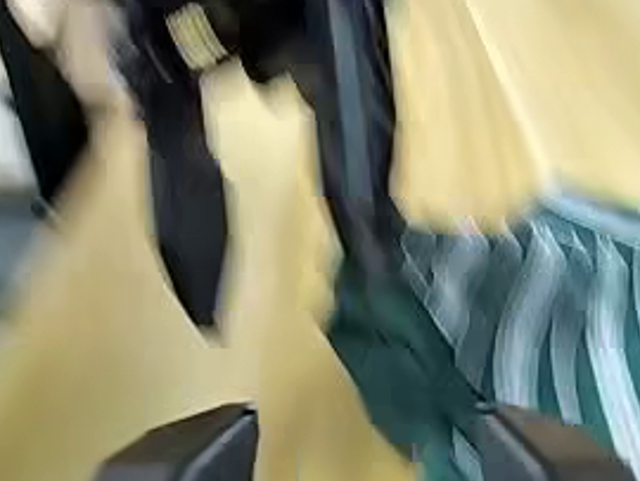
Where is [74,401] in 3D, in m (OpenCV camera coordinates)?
(-0.086, 0.057, 0.255)

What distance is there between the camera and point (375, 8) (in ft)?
0.70

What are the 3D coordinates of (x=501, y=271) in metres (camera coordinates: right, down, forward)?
(0.080, 0.014, 0.313)

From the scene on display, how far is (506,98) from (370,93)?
1.015 feet

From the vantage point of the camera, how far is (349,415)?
0.24 meters

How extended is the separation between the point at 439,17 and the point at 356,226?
0.49m

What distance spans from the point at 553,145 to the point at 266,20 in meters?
0.25

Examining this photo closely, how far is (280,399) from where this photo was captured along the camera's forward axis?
0.25 metres

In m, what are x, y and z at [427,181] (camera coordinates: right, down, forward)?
(0.058, -0.031, 0.389)

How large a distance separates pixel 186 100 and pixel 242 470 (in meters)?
0.15

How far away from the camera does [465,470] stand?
215mm

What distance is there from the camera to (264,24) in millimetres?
226

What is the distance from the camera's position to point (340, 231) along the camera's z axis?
195 millimetres

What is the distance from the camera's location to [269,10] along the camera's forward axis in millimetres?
223

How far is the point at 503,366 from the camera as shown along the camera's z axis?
26.0 cm

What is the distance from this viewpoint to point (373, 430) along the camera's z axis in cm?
23.5
